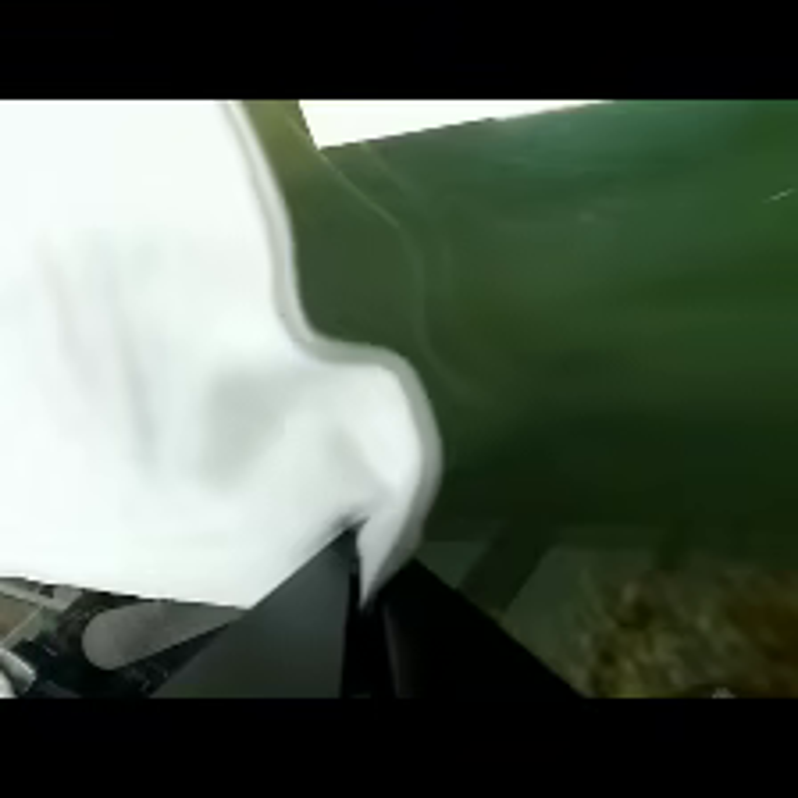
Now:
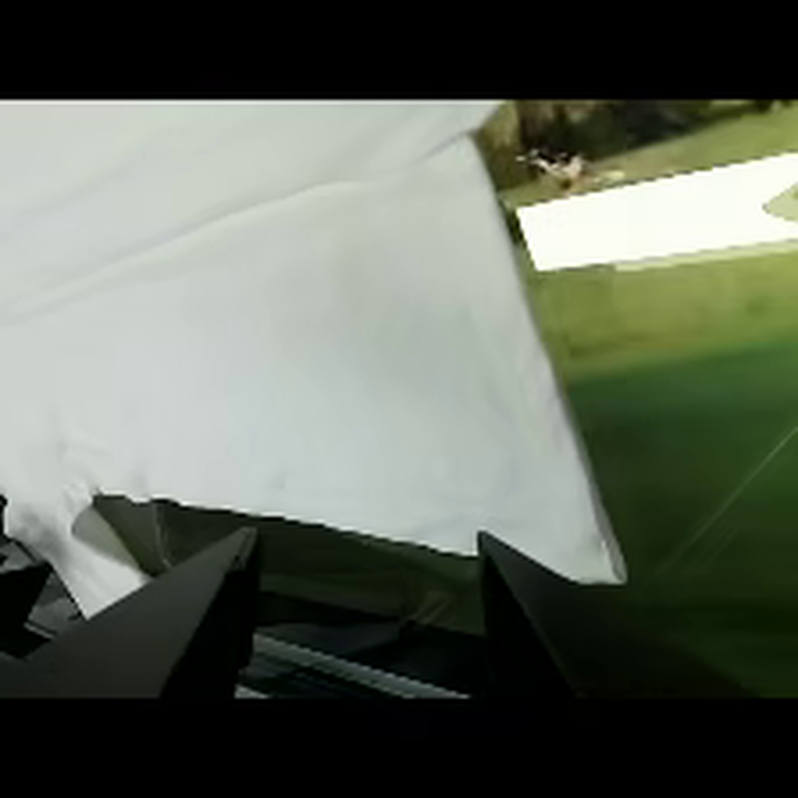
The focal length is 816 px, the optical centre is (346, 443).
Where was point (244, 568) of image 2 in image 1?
on the gripper
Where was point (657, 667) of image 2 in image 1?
on the gripper
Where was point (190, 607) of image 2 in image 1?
on the gripper
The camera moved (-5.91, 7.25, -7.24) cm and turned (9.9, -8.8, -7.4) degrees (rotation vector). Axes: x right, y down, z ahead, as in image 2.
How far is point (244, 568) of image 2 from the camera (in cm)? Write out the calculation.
Same point in image 1: it moves with the camera, so can't triangulate
Estimated depth ≈ 18.3 cm
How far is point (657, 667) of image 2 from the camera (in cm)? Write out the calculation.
Same point in image 1: it moves with the camera, so can't triangulate
Estimated depth ≈ 12.3 cm
